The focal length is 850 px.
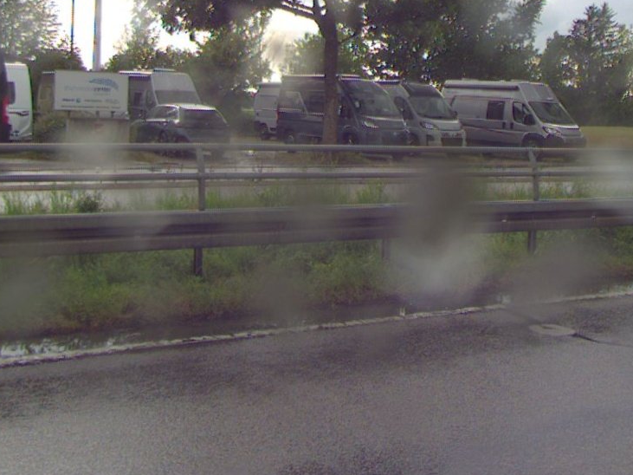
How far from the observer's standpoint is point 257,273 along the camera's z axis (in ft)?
25.9

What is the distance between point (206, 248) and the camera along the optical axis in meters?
8.81

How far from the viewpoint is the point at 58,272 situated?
7.33 metres

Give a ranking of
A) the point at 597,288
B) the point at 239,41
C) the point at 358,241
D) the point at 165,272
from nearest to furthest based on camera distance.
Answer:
1. the point at 165,272
2. the point at 597,288
3. the point at 358,241
4. the point at 239,41

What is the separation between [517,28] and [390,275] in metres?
35.9

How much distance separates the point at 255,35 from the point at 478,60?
2275 cm

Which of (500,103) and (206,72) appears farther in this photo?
(206,72)

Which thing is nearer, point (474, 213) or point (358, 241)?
point (474, 213)

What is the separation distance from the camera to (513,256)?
9.01 m

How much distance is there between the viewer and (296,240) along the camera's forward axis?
30.3 feet

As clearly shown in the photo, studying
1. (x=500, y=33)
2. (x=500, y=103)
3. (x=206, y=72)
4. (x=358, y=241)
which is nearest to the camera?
(x=358, y=241)

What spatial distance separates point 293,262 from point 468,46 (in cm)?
3466

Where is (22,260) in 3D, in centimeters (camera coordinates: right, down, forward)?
(-262, 19, 766)

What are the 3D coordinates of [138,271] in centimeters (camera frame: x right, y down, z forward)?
(-154, 28, 744)

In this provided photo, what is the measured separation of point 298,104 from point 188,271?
21.1m

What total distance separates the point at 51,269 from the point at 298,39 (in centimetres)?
3549

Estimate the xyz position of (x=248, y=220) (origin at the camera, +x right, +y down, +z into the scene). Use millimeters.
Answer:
(-600, -149, 7519)

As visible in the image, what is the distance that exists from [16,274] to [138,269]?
1037 millimetres

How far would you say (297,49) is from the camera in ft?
132

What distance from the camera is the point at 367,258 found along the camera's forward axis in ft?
26.8

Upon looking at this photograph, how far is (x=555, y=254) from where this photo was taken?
30.7 feet

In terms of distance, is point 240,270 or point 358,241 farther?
point 358,241

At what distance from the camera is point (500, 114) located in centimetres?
2997
